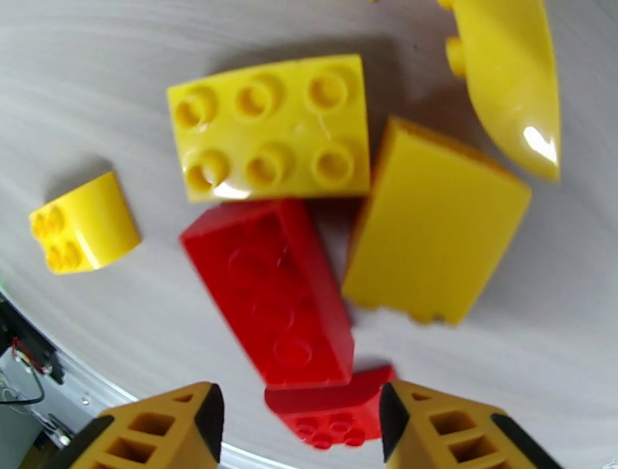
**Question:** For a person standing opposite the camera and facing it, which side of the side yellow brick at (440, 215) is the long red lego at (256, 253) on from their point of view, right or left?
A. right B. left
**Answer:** A

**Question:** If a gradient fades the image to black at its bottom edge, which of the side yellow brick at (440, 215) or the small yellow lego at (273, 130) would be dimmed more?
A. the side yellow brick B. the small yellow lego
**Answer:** A

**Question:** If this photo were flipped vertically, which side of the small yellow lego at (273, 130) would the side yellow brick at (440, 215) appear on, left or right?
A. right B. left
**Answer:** A

